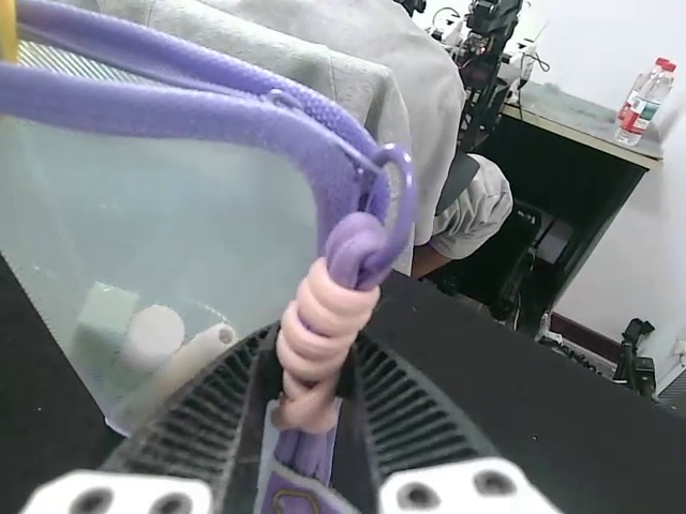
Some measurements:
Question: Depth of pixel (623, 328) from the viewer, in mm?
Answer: roughly 1572 mm

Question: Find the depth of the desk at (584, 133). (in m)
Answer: roughly 1.401 m

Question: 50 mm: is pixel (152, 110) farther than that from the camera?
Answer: yes

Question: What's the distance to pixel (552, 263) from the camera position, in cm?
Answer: roughly 182.8 cm

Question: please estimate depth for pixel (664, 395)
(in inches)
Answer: roughly 48.4 in

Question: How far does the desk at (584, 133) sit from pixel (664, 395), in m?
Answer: roughly 0.737 m

